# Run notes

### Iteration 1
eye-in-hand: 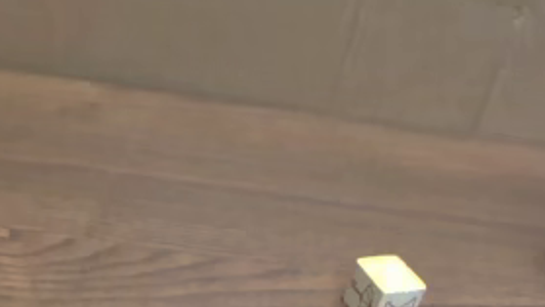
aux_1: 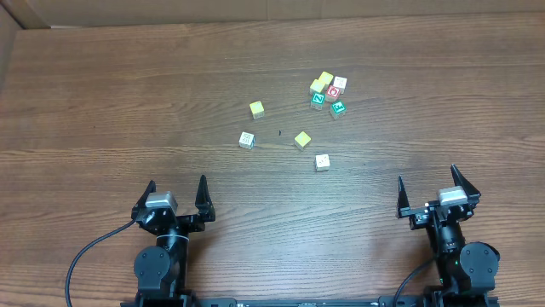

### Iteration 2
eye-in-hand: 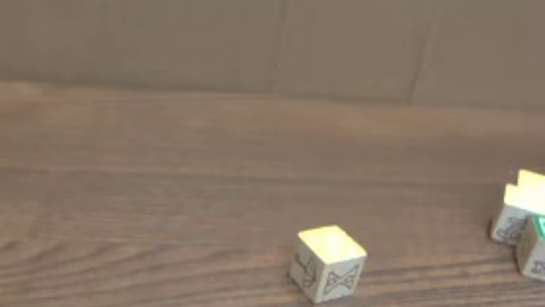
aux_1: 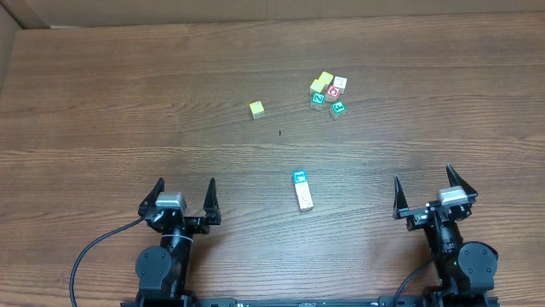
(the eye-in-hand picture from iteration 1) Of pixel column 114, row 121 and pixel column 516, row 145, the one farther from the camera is pixel column 516, row 145.
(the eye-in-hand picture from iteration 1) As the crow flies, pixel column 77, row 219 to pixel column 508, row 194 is 366 mm.
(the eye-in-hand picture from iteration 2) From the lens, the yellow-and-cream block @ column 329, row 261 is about 367 mm away.
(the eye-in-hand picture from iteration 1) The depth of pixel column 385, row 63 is 635 mm.
